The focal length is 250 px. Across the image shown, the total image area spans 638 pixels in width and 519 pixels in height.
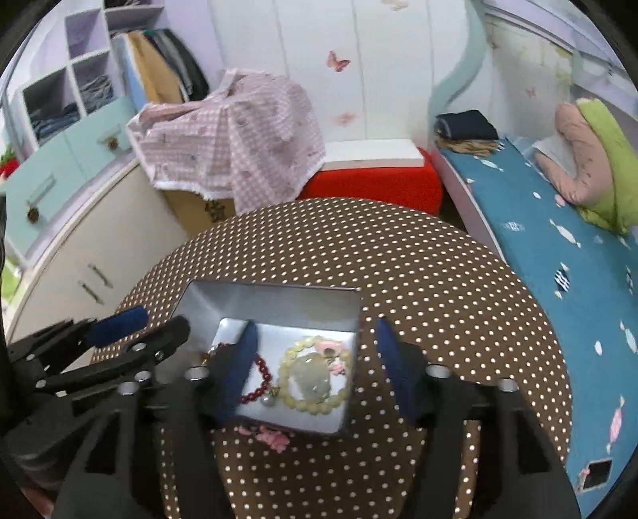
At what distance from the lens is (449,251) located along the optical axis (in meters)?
0.258

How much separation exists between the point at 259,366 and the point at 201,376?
14.0 centimetres

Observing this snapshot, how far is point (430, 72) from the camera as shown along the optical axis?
3.098ft

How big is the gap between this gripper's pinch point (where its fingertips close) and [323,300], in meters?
0.051

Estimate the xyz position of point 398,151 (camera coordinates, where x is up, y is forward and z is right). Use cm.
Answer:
(61.0, 117.3, 45.1)

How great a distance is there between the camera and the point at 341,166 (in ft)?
3.902

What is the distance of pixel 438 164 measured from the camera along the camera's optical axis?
116.4cm

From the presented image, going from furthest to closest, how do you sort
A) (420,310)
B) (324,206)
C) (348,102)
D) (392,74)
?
(348,102) → (392,74) → (324,206) → (420,310)

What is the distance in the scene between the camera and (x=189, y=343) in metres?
0.192

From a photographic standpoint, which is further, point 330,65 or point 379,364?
point 330,65

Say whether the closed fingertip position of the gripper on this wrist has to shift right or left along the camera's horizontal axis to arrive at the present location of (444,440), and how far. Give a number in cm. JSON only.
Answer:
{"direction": "right", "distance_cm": 3.2}

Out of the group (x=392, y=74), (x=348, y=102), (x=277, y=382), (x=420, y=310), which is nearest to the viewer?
(x=277, y=382)

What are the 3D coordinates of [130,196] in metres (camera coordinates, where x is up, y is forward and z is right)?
(0.262, 0.720, -0.703)

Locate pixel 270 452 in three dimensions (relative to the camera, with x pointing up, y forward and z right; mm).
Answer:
(-148, 152, -35)

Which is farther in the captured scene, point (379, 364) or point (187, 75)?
point (187, 75)

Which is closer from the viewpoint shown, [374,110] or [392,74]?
[392,74]

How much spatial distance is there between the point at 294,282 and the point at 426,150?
58.84 inches

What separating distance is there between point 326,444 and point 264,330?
4.75 inches

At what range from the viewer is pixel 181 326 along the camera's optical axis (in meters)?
0.138

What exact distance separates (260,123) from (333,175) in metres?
0.493

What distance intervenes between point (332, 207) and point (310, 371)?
232 mm

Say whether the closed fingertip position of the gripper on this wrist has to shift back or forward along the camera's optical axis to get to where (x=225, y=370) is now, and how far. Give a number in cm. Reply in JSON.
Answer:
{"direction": "back", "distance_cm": 5.1}

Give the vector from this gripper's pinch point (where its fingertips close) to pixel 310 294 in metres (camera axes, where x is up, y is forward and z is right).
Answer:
(0.015, 0.048, -0.004)

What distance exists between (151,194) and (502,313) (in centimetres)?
112.6

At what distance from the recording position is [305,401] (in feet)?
0.567

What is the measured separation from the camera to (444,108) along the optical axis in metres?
1.068

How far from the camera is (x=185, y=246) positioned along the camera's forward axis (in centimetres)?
35.1
